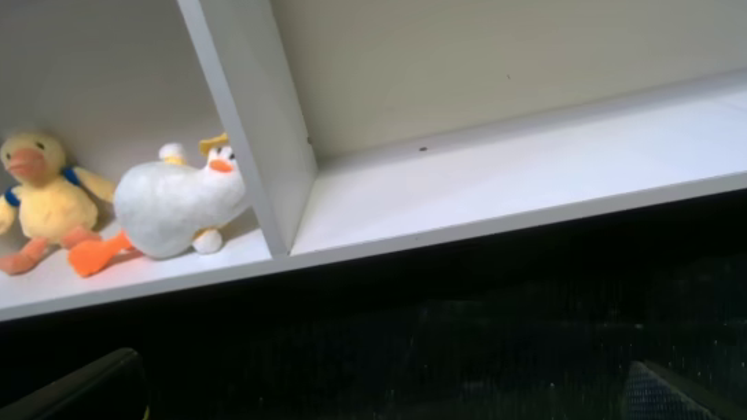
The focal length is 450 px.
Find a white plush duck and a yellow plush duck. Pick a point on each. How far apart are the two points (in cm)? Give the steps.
White plush duck: at (177, 201), depth ≈ 33.3 cm
Yellow plush duck: at (55, 206), depth ≈ 42.1 cm
Difference across the image ≈ 15.2 cm
Depth difference = 42.1 − 33.3 = 8.8 cm
Distance = √(difference across the image² + depth difference²) = √(15.2² + 8.8²) = 17.6 cm
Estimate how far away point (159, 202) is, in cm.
33.4
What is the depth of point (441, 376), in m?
0.309
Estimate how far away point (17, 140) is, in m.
0.411
